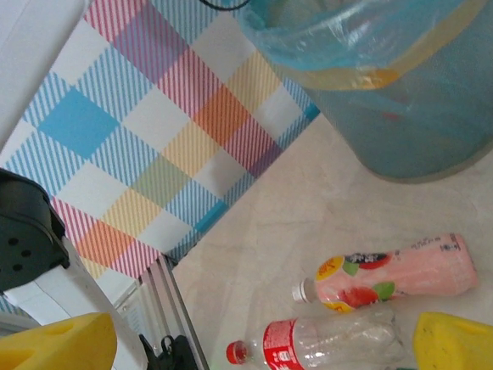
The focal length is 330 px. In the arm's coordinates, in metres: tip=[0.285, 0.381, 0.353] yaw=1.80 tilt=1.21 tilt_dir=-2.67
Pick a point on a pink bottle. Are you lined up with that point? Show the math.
Pink bottle: at (390, 276)
Going straight down, the gripper lands: below the picture
Offset right in the picture: about -0.012 m
Offset up in the picture: about 0.136 m
Picture right, in the arm's axes = (cos(yaw), sin(yaw)) = (cos(1.80), sin(1.80)) = (-0.227, 0.974)
Picture up, in the arm's axes = (-sin(yaw), cos(yaw)) = (-0.974, -0.227)
Move = offset right * picture right + offset up * picture up = -0.012 * (-0.227, 0.974) + 0.136 * (-0.974, -0.227) = (-0.130, -0.043) m
Goal = tip + move = (0.285, 0.381) + (-0.130, -0.043) = (0.155, 0.338) m
Length of the move = sqrt((-0.130)^2 + (-0.043)^2) = 0.137 m
Lined up (within 0.02 m)? 0.137 >= 0.02, so no
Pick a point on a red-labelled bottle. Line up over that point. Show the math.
Red-labelled bottle: at (318, 344)
Going straight down, the gripper lands: below the picture
Offset right in the picture: about -0.113 m
Offset up in the picture: about 0.084 m
Picture right, in the arm's axes = (cos(yaw), sin(yaw)) = (cos(1.80), sin(1.80)) = (-0.227, 0.974)
Picture up, in the arm's axes = (-sin(yaw), cos(yaw)) = (-0.974, -0.227)
Move = offset right * picture right + offset up * picture up = -0.113 * (-0.227, 0.974) + 0.084 * (-0.974, -0.227) = (-0.056, -0.129) m
Goal = tip + move = (0.285, 0.381) + (-0.056, -0.129) = (0.229, 0.252) m
Length of the move = sqrt((-0.056)^2 + (-0.129)^2) = 0.141 m
Lined up already (within 0.02 m)? 0.141 >= 0.02, so no
